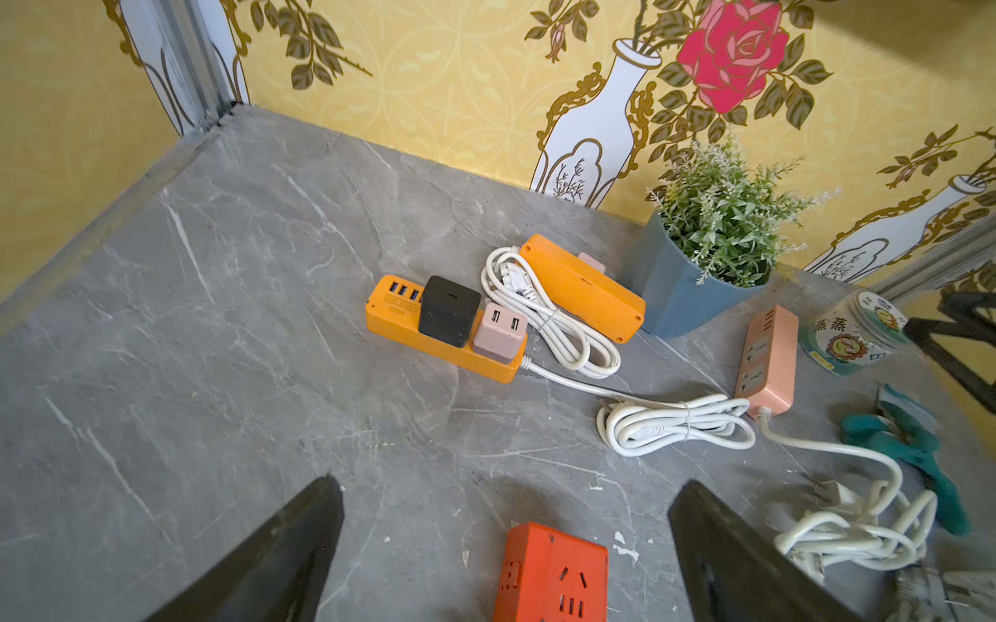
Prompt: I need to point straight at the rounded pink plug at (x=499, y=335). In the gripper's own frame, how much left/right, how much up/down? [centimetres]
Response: It's 0.1 centimetres to the left and 7.2 centimetres down in the gripper's frame.

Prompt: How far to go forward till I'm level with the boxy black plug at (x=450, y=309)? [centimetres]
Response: It's 19.4 centimetres.

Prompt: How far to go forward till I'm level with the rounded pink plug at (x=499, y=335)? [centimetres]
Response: It's 19.4 centimetres.

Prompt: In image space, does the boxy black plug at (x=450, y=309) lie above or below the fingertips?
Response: In the photo, the boxy black plug at (x=450, y=309) is above the fingertips.

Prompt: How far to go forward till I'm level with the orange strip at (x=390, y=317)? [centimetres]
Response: It's 22.5 centimetres.

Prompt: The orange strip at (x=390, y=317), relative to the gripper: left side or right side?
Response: From what I can see, left.

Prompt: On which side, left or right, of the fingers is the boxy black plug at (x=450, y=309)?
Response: Pretty sure it's left.

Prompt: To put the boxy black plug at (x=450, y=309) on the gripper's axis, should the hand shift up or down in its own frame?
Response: For pointing at the boxy black plug at (x=450, y=309), the required vertical shift in the end effector's frame is down.

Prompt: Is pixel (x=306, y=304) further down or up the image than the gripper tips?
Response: Pixel (x=306, y=304) is further up in the image.

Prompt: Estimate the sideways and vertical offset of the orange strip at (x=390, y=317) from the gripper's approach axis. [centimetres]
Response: The alignment correction needed for the orange strip at (x=390, y=317) in the gripper frame is 10.4 centimetres to the left and 7.3 centimetres down.

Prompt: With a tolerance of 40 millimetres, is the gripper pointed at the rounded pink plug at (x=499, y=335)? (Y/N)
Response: N

